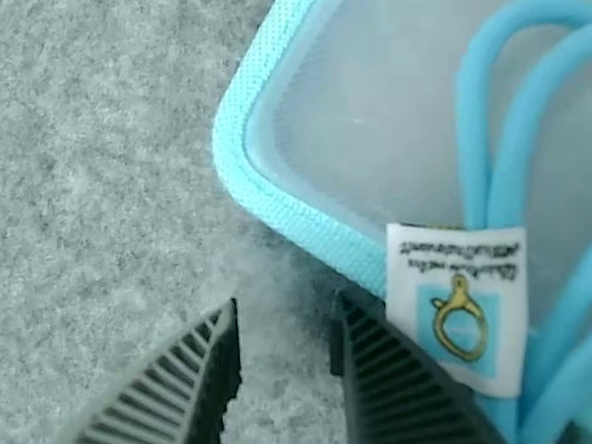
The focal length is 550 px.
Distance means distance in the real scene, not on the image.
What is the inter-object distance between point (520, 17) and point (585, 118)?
2.8 cm

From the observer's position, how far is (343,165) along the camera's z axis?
5.92 inches

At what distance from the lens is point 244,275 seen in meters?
0.16

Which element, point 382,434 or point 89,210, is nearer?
point 382,434

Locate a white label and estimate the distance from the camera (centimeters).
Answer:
[459, 302], 10.0 centimeters

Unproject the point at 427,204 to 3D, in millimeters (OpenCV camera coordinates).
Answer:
(33, -4, 141)

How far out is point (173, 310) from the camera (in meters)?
0.16

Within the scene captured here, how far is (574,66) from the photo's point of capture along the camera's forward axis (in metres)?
0.12

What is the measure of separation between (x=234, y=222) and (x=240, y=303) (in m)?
0.02

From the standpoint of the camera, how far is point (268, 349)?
15.1 centimetres

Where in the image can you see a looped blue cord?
[585,169]

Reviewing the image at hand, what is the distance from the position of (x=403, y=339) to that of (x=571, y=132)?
69 mm

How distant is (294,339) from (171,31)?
105mm

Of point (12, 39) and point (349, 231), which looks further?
point (12, 39)

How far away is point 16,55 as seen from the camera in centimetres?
20.1

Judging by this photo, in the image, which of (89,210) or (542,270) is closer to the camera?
(542,270)

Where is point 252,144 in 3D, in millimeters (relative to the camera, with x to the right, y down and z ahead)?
(-12, -22, 156)

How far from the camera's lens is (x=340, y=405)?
0.14 metres

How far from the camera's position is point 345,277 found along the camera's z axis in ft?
0.48
